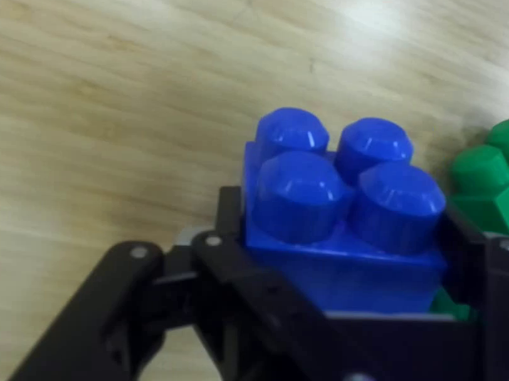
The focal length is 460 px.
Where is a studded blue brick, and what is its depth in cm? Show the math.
Position in the image: (301, 197)
Opposite edges: (245, 206), (439, 215)
Size in pixels = √((439 − 245)² + (215 − 206)²) = 194 px
Physical size ≈ 5.8 cm
Depth = focal length × physical size ÷ size in pixels = 460 × 5.8 ÷ 194 = 13.8 cm
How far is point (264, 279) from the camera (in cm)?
9.8
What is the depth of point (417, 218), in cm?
13.2
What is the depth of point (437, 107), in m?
0.26
